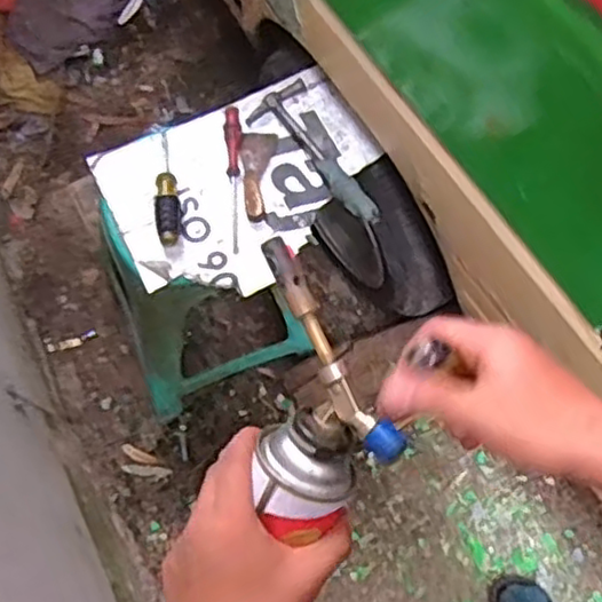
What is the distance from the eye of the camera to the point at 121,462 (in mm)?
1373

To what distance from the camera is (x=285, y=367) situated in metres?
1.408

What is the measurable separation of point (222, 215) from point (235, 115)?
0.157 metres

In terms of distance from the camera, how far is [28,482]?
3.189ft

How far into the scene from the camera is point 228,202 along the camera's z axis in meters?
1.051

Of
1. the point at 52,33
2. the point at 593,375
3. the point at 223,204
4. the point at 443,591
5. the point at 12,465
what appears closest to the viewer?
the point at 593,375

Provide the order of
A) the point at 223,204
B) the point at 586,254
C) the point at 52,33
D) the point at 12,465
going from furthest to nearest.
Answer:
the point at 52,33 → the point at 223,204 → the point at 12,465 → the point at 586,254

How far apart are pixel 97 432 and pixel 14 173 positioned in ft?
1.803

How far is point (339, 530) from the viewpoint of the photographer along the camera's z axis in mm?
465

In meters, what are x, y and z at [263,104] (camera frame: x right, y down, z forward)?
(-0.054, -0.284, 1.093)

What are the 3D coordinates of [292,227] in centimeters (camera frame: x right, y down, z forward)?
(-1.2, -10.1, 104.2)

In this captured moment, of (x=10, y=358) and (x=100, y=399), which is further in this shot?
(x=100, y=399)

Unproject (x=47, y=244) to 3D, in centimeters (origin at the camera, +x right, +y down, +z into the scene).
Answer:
(-49.0, -11.1, 150.2)

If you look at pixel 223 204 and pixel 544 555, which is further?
pixel 544 555

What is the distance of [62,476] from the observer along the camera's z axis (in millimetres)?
1123

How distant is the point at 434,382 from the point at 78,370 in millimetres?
1136

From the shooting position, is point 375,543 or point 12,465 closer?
point 12,465

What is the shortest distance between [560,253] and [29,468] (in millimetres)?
703

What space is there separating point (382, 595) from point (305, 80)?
2.804ft

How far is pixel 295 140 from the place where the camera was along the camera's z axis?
42.76 inches

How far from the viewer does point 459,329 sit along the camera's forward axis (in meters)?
0.435

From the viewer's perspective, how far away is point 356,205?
3.382 feet

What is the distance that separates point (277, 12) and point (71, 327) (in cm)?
72.1
